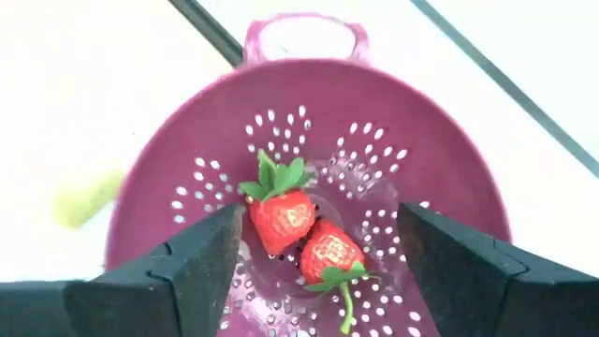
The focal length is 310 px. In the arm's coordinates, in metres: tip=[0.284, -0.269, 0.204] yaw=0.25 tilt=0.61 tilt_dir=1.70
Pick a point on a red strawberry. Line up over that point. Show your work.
Red strawberry: at (282, 206)
Spot straight below the gripper: (309, 226)
Error right in the picture ~ -0.014 m
Error up in the picture ~ 0.010 m
Picture right, in the arm's axes = (cos(yaw), sin(yaw)) = (cos(0.25), sin(0.25)) = (0.969, 0.247)
Picture up, in the arm's axes = (-sin(yaw), cos(yaw)) = (-0.247, 0.969)
Move = error right * picture right + error up * picture up = -0.014 * (0.969, 0.247) + 0.010 * (-0.247, 0.969) = (-0.016, 0.006) m
Target = tip + move = (0.284, -0.269) + (-0.016, 0.006) = (0.268, -0.263) m
Distance to move = sqrt((-0.016)**2 + 0.006**2) = 0.017 m
Lined up to begin with (within 0.02 m)? 0.017 < 0.02, so yes
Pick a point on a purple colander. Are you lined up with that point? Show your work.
Purple colander: at (328, 111)
Spot straight below the gripper: (309, 226)
Error right in the picture ~ 0.008 m
Error up in the picture ~ 0.057 m
Picture right, in the arm's axes = (cos(yaw), sin(yaw)) = (cos(0.25), sin(0.25)) = (0.969, 0.247)
Picture up, in the arm's axes = (-sin(yaw), cos(yaw)) = (-0.247, 0.969)
Move = error right * picture right + error up * picture up = 0.008 * (0.969, 0.247) + 0.057 * (-0.247, 0.969) = (-0.006, 0.057) m
Target = tip + move = (0.284, -0.269) + (-0.006, 0.057) = (0.278, -0.212) m
Distance to move = sqrt((-0.006)**2 + 0.057**2) = 0.057 m
Lined up (within 0.02 m)? 0.057 >= 0.02, so no
